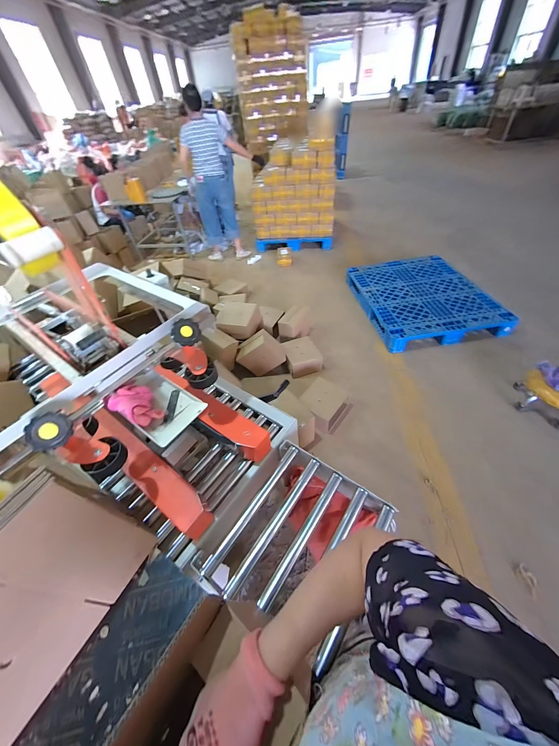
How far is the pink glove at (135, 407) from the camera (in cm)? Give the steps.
Opposite edges: (114, 391), (163, 421)
Physical size: about 12.0 cm
Size in pixels = sqrt((163 - 114)^2 + (421 - 391)^2) = 57 px
Focal length: about 270 px
Distance from the camera = focal length * physical size / size in pixels = 270 * 12.0 / 57 = 56.8 cm
